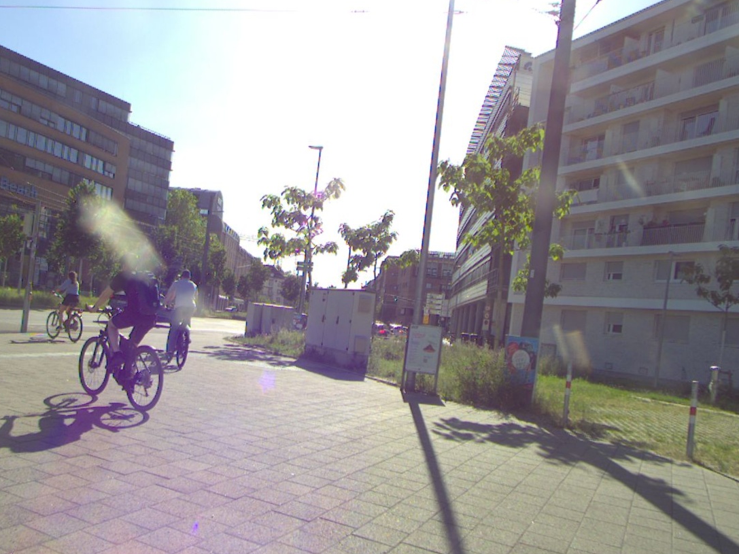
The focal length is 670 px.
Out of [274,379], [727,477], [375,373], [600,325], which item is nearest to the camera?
[727,477]

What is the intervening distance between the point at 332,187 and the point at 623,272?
2531 cm

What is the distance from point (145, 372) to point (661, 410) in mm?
12988

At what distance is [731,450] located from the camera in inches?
402

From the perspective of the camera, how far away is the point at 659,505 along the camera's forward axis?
6205mm

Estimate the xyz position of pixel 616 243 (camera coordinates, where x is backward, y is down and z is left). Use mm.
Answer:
(-43954, -1913, -14830)

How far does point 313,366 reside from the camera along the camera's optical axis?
52.9ft

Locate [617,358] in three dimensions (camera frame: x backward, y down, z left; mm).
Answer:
(-43258, 4852, -14825)

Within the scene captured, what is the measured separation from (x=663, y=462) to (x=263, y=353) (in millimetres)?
12321

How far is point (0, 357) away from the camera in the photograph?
10.8 meters

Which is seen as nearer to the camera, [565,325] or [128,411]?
[128,411]

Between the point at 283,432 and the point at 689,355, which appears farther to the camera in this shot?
the point at 689,355

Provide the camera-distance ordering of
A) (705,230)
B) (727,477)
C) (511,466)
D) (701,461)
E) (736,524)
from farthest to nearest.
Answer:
(705,230), (701,461), (727,477), (511,466), (736,524)

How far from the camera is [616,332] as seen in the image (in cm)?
4422

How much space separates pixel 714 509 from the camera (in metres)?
6.33

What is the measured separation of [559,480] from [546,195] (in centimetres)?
689

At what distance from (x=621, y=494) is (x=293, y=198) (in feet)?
61.4

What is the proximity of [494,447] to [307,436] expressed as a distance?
7.45 feet

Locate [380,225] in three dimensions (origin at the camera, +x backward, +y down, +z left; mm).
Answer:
(-32361, -2331, -394)

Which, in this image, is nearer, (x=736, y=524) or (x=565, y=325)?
(x=736, y=524)

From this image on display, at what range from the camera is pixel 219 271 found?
5693cm

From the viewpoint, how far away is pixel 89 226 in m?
33.8

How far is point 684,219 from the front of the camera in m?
41.0
